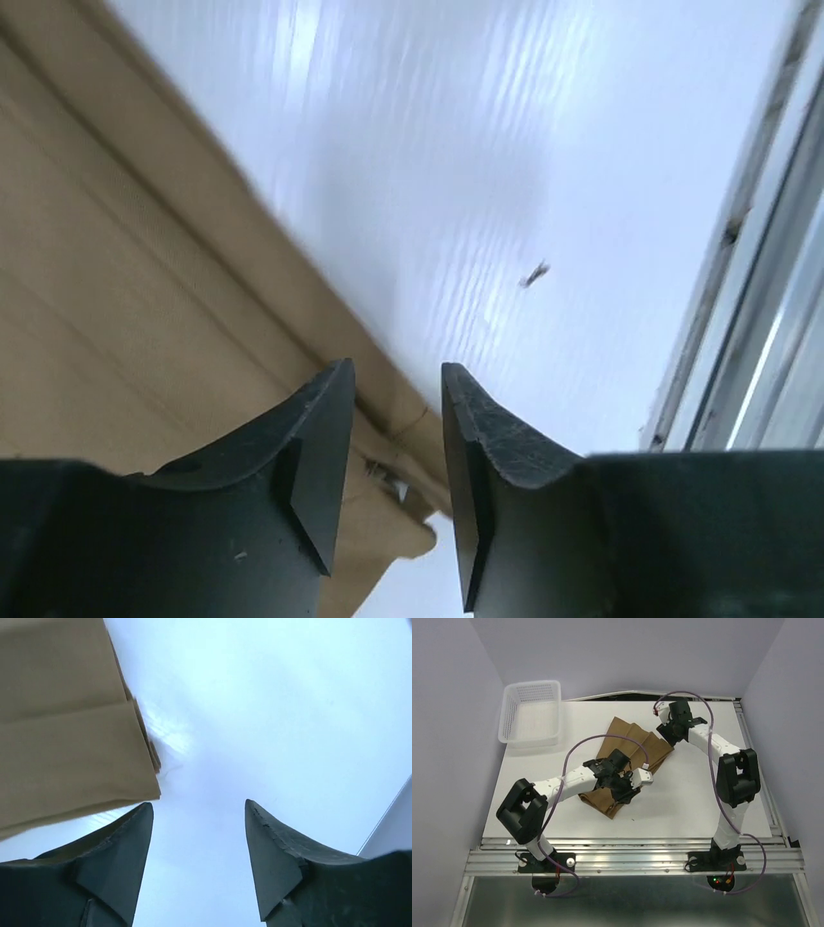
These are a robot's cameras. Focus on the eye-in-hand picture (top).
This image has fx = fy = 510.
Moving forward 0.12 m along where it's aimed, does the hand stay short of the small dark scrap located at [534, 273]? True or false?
False
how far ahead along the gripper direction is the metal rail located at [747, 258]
Roughly 0.073 m
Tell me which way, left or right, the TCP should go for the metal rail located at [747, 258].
Right
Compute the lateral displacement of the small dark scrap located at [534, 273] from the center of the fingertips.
Right by 0.055 m
